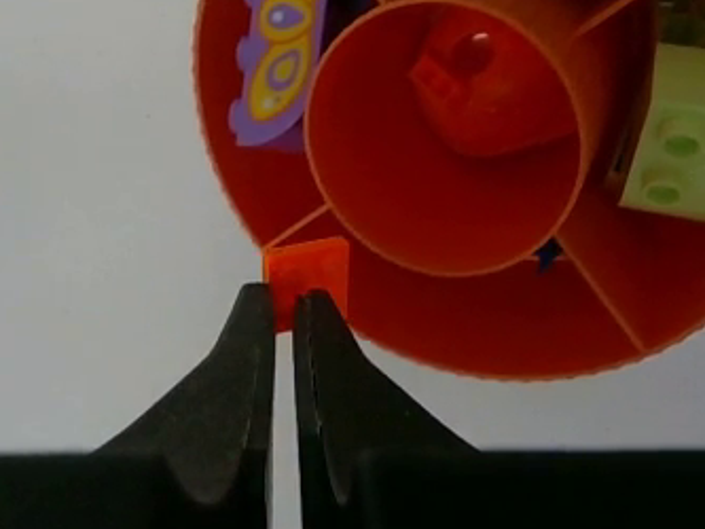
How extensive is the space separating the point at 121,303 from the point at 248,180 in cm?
19.4

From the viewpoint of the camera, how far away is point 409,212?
20.4 cm

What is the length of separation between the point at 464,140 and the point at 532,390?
0.141 m

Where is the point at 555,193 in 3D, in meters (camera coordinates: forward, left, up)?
(0.190, -0.046, 0.016)

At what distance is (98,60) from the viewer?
343 mm

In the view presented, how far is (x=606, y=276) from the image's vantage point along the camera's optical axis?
203 millimetres

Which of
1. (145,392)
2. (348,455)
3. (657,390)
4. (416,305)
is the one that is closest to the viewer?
(348,455)

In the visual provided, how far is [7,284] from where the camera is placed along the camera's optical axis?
42.8 centimetres

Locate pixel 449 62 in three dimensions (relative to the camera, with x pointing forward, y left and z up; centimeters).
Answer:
(22.0, -2.6, 5.4)

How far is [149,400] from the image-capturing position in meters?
0.425

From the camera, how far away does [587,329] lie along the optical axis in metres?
0.219

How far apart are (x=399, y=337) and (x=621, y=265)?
6.2 cm

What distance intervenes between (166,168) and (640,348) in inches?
8.71

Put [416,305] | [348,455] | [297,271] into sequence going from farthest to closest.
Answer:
[416,305], [297,271], [348,455]

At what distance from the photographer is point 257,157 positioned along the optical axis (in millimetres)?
231

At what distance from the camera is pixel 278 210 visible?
0.764 feet

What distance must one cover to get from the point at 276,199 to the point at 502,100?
6.8 cm

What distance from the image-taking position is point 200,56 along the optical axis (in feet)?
0.695

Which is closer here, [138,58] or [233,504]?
[233,504]

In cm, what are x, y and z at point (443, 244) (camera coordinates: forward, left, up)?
(19.6, -2.1, 0.5)

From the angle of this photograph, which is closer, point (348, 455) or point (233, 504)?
point (233, 504)

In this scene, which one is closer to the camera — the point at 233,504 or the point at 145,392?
the point at 233,504

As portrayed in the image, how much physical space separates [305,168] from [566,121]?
0.072 m
